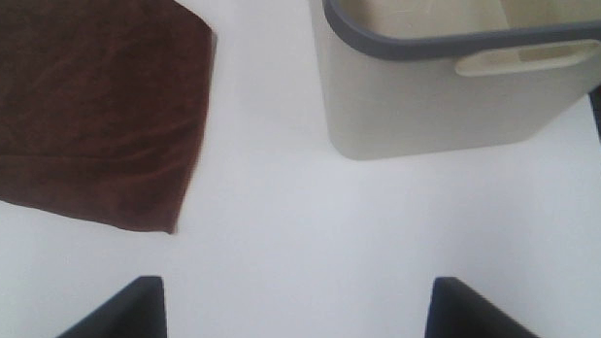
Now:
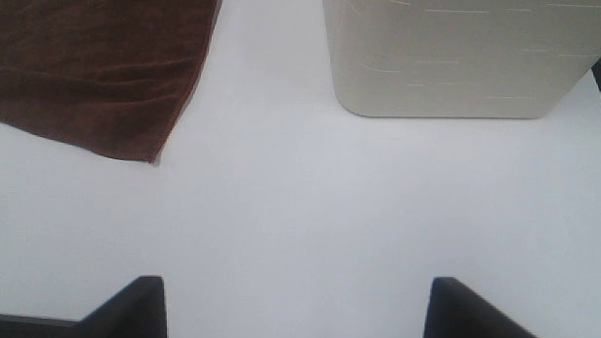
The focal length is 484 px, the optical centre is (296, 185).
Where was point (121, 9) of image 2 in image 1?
[123, 71]
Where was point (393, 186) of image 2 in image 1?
[396, 238]
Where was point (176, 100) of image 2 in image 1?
[186, 166]
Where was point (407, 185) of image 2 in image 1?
[409, 235]
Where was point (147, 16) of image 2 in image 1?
[148, 77]
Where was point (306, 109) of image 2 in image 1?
[309, 159]
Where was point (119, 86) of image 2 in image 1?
[133, 158]
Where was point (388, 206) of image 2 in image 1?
[392, 259]
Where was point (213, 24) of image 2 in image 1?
[212, 72]
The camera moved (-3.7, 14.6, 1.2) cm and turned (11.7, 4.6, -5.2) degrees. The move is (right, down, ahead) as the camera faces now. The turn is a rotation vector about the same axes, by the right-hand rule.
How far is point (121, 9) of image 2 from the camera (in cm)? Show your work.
Match in image 1: (123, 71)
Lens distortion: small
Corrected for the turn = (123, 71) rotated by (-11.7, -4.6, 5.2) degrees = (91, 153)
Shift in y = 153 - 9 = 144 px
Pixels from centre = 153 - 185 = -32 px
Depth = (focal length * move down - pixels from centre * move ahead) / shift = (484 * 14.6 - (-32) * 1.2) / 144 = (7066.4 - (-38.4)) / 144 = 7104.8 / 144 = 49.3 cm
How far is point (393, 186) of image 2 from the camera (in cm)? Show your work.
Match in image 1: (396, 238)
Lens distortion: small
Corrected for the turn = (396, 238) rotated by (-11.7, -4.6, 5.2) degrees = (350, 348)
Shift in y = 348 - 186 = 162 px
Pixels from centre = 348 - 185 = 163 px
Depth = (focal length * move down - pixels from centre * move ahead) / shift = (484 * 14.6 - 163 * 1.2) / 162 = (7066.4 - 195.6) / 162 = 6870.8 / 162 = 42.4 cm
